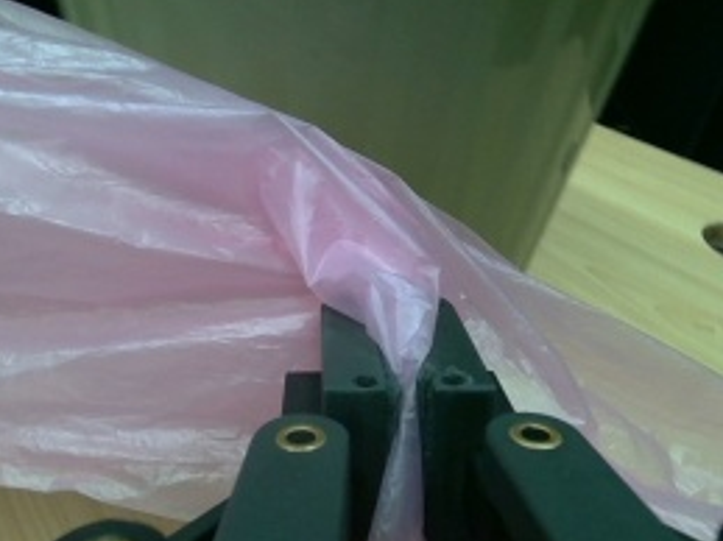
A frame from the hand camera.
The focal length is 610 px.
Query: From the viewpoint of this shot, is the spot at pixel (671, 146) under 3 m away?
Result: yes
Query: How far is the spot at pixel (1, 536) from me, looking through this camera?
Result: Looks like 0.174 m.
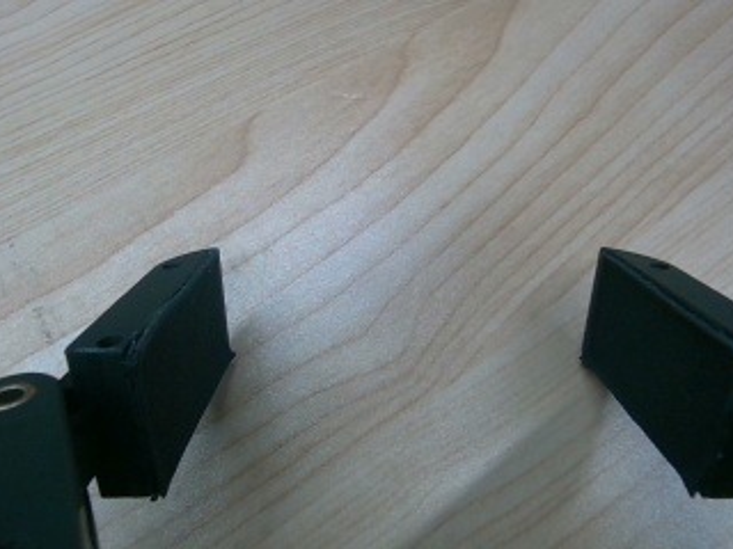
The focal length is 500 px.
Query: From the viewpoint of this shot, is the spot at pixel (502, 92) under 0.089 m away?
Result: no
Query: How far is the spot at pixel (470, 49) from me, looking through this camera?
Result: Looks like 0.143 m.
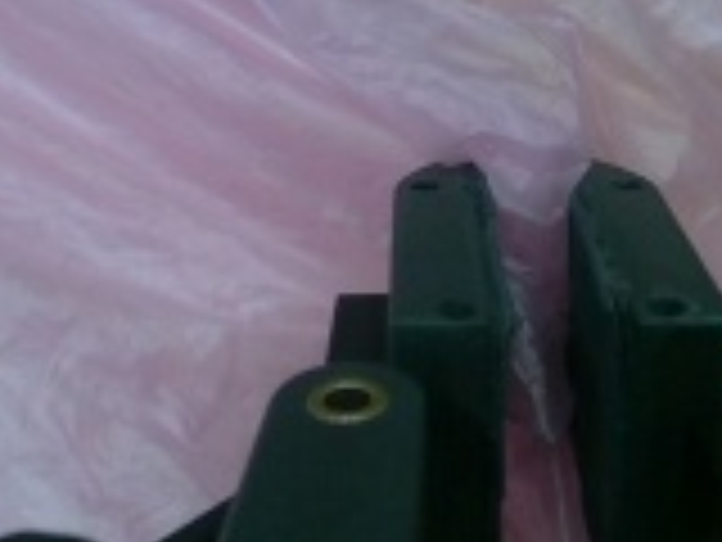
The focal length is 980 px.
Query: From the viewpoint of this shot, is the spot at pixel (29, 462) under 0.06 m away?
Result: no
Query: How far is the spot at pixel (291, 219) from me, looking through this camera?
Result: Looks like 0.104 m.
